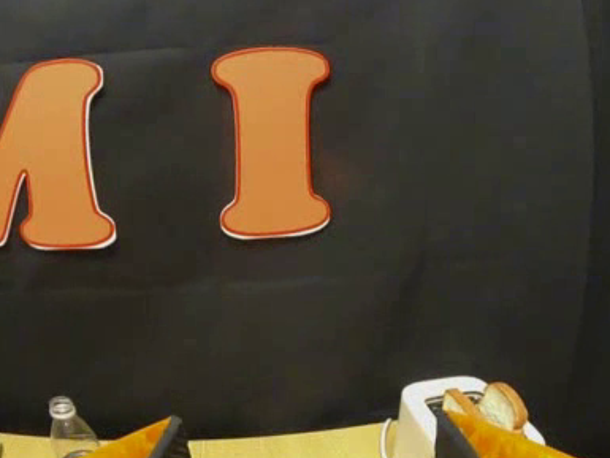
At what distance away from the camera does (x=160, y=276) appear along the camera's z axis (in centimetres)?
71.0

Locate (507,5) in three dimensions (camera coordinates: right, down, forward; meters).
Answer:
(0.340, -0.415, 0.717)

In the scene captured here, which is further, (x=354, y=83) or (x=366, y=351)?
(x=366, y=351)

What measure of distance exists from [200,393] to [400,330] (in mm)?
338

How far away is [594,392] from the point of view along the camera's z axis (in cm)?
77.2

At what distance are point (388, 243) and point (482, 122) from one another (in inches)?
10.27

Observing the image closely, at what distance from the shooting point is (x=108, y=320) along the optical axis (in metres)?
0.711

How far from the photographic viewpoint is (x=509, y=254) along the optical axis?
79.5cm

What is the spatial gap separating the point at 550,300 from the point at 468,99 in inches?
16.95

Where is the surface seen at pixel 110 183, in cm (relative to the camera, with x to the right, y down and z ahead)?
(-27.3, -7.0, 67.1)

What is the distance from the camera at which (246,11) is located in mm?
651

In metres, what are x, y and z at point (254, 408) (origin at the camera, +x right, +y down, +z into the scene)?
(-0.081, 0.332, 0.777)

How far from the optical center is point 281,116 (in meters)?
0.689

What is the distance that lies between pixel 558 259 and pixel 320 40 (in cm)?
57.9

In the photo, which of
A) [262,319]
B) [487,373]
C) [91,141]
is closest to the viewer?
[91,141]

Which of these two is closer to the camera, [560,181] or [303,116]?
[303,116]

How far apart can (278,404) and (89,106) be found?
1.948 ft

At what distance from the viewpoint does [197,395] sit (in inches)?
29.84

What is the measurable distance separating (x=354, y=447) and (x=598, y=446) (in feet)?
1.568

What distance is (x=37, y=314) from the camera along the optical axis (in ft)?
2.268

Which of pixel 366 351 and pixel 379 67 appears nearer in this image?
pixel 379 67

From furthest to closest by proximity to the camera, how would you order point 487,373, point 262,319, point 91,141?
point 487,373, point 262,319, point 91,141

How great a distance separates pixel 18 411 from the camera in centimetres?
71.4
